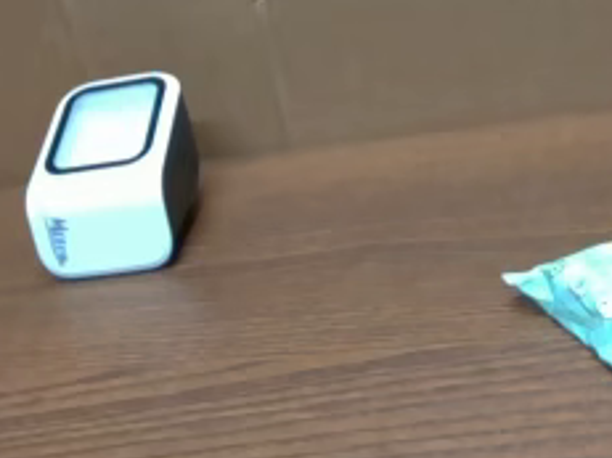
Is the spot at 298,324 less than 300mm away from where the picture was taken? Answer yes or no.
No
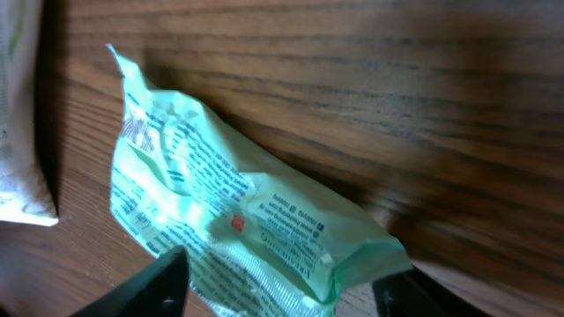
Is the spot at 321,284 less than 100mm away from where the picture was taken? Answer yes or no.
Yes
